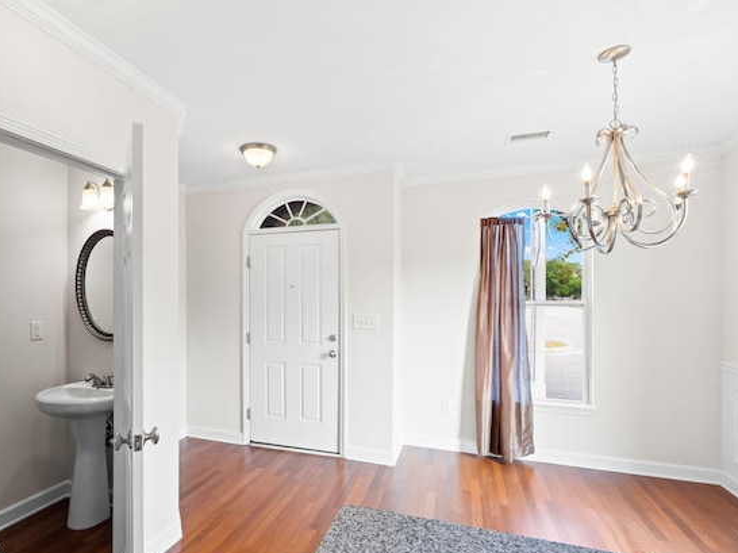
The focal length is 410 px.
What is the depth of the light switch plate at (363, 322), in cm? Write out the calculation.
Edge pixels: (351, 321), (379, 321)
Physical span ~ 24.4 cm
Apparent span = 379 - 351 = 28 px
Distance = focal length * physical span / apparent span = 410 * 24.4 / 28 = 357.3 cm
